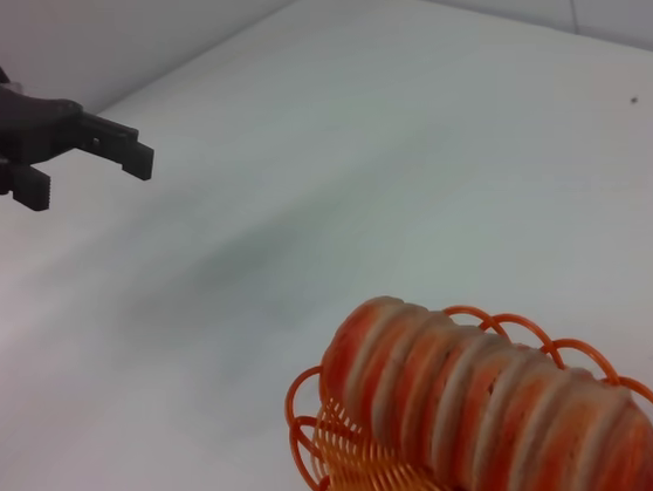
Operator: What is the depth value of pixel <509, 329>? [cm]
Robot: That's 36.1 centimeters.
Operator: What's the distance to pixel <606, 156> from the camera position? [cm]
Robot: Pixel <606, 156> sits about 43.8 centimeters away.
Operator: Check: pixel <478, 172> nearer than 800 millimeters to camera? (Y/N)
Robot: Y
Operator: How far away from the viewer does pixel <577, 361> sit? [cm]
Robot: Around 33.4 centimeters.
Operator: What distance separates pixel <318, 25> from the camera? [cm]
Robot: I'd say 79.4 centimeters.
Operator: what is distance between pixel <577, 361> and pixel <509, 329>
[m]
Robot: About 0.039 meters apart.
